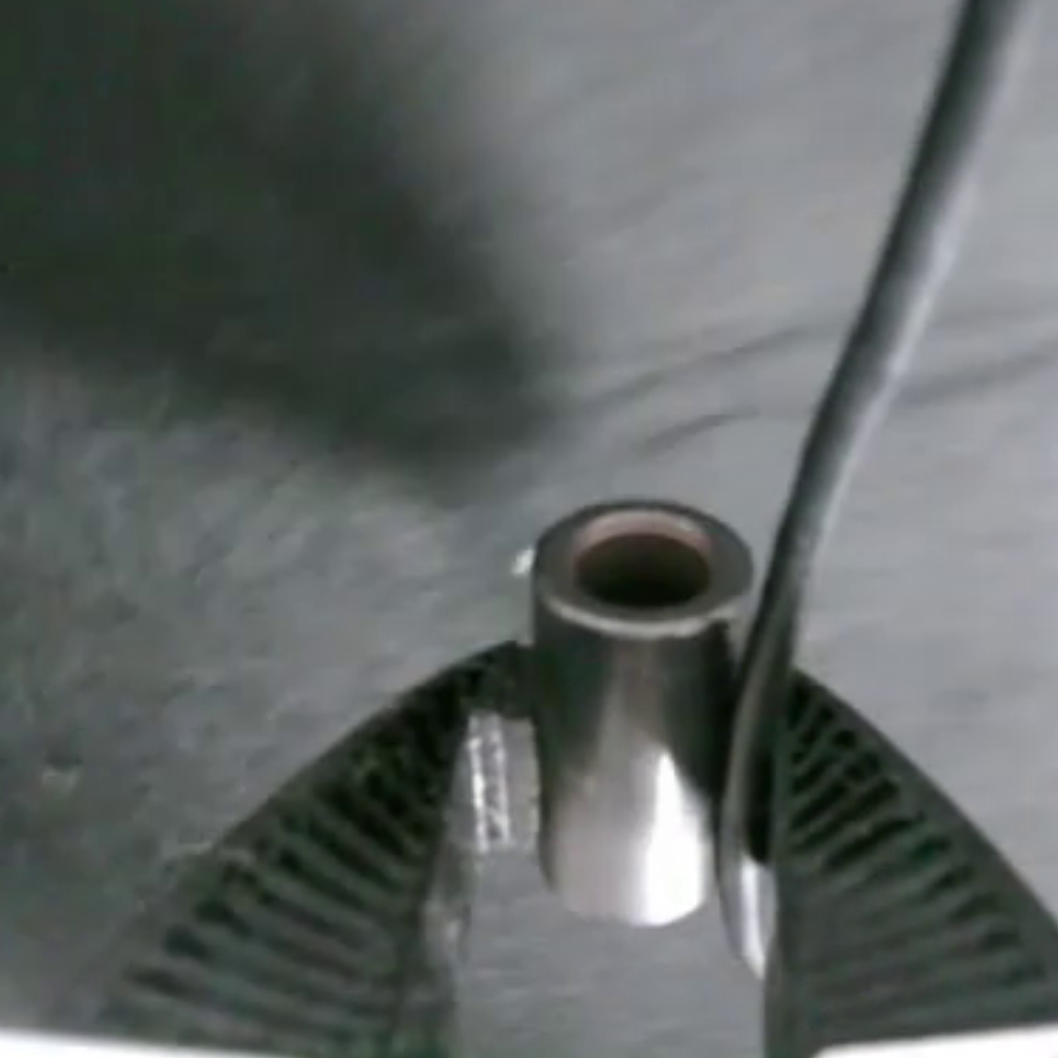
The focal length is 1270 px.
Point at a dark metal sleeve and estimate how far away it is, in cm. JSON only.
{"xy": [636, 726], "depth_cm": 11.0}
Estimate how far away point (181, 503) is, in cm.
14.7
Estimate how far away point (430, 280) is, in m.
0.131
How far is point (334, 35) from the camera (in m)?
0.116
